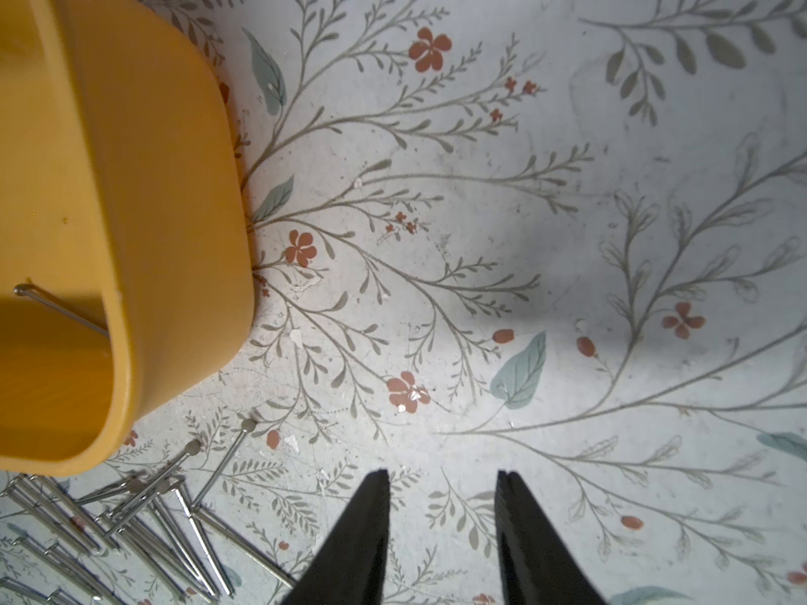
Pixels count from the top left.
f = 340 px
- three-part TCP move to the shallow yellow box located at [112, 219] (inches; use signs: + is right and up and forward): (-3.5, 2.6, 0.9)
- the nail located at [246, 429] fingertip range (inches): 5.3
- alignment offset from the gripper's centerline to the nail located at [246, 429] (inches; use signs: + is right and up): (-4.2, -2.0)
